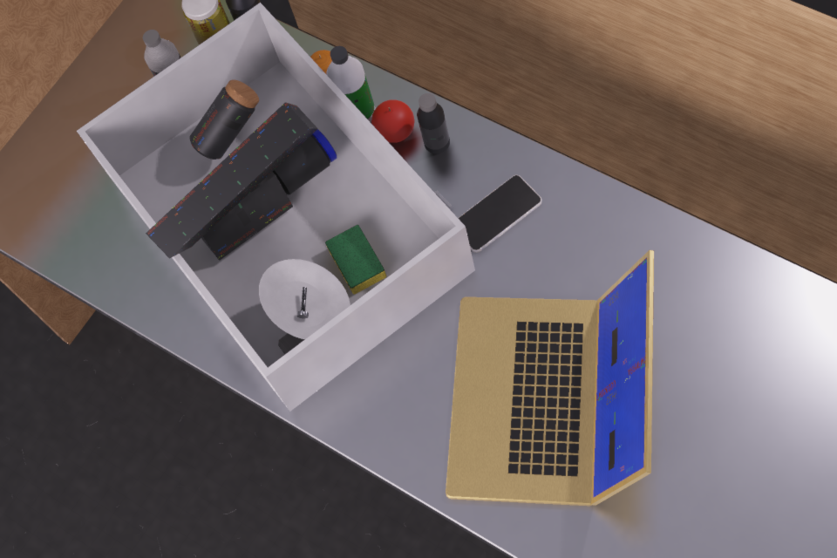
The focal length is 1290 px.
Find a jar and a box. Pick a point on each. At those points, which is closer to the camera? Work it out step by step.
Jar: pixel (305, 162), depth: about 229.2 cm
Box: pixel (232, 180), depth: about 199.9 cm
Depths: 199.9 < 229.2
Answer: box
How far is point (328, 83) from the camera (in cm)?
223.1
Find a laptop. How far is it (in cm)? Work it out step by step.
Position in the image: (554, 395)
Opposite edges: (548, 503), (550, 299)
Size in pixels = sqrt((550 - 548)^2 + (503 - 299)^2) = 204 px
Actual size: about 34.9 cm
Depth = focal length * actual size / size in pixels = 1290 * 34.9 / 204 = 220.7 cm
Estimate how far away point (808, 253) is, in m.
2.77
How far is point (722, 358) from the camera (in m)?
2.11
